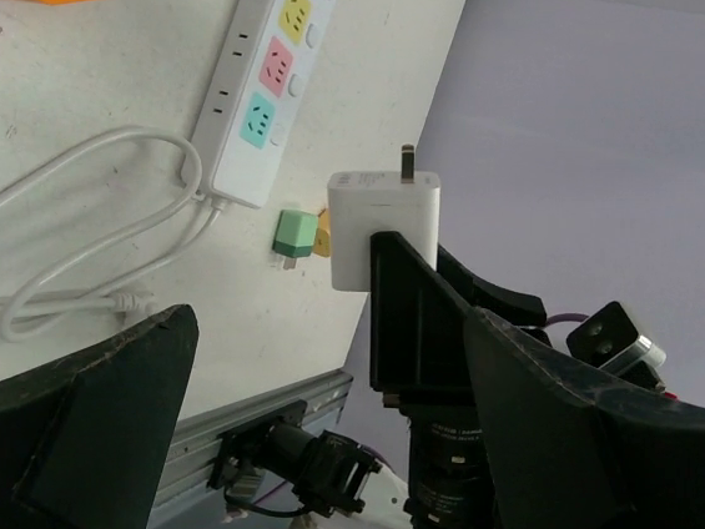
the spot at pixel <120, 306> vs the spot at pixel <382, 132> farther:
spot at pixel <382, 132>
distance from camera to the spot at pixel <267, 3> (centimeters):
33
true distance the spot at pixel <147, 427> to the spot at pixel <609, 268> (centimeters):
80
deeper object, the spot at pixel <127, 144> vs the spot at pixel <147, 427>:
spot at pixel <127, 144>
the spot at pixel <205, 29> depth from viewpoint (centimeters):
33
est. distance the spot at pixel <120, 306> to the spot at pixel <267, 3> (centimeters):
23
